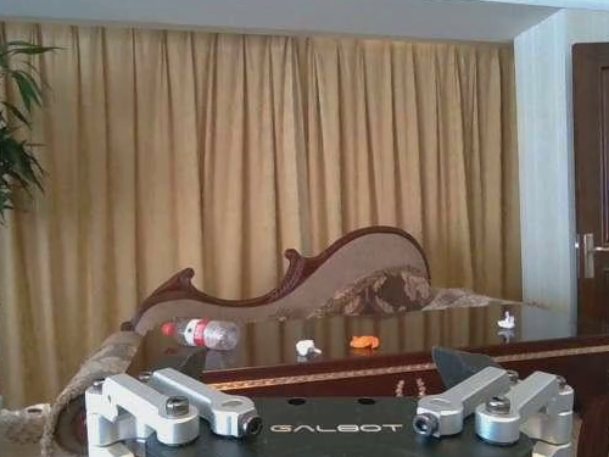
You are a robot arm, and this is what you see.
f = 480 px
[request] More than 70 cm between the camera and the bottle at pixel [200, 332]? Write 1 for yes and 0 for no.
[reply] 1
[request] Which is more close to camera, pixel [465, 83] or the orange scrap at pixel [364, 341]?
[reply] The orange scrap at pixel [364, 341].
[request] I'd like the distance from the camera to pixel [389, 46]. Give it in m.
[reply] 3.336 m.
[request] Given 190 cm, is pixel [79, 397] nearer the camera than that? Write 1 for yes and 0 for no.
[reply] 1
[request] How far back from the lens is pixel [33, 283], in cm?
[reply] 276.5 cm.
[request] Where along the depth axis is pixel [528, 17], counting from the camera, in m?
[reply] 2.794 m.
